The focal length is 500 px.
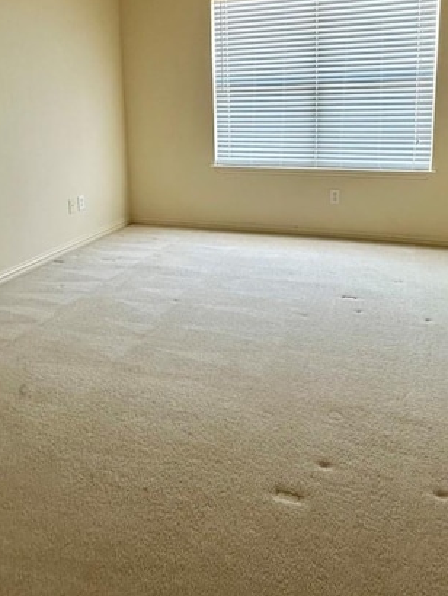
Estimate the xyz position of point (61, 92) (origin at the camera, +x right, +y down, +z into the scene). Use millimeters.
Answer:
(-1273, -1625, 3598)

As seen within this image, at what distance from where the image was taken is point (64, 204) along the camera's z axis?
12.9 ft

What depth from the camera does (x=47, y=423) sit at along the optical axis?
2.03m

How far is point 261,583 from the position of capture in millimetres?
1450

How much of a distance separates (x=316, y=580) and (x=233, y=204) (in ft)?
11.2

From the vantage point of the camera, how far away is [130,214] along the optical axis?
15.9ft

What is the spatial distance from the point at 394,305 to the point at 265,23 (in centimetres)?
255

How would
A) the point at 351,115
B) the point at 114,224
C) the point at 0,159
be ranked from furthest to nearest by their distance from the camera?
the point at 114,224
the point at 351,115
the point at 0,159

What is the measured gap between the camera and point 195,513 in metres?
1.64

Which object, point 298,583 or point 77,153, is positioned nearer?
point 298,583

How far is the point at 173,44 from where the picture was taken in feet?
13.3

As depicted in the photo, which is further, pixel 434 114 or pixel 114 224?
pixel 114 224

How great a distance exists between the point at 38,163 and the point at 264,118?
6.29ft

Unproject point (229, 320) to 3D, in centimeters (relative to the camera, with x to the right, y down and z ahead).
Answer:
(2, 8, 280)

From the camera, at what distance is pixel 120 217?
4.72 m

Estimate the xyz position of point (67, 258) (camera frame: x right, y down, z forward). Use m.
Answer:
(-1.22, -0.36, 3.86)

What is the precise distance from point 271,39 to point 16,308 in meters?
2.87

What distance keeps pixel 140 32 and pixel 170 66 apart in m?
0.42

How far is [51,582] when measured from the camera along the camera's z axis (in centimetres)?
146

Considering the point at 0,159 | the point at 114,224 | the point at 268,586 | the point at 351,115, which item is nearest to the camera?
the point at 268,586

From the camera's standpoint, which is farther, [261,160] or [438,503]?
[261,160]

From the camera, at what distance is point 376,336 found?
2.62m

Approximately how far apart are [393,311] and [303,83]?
215cm
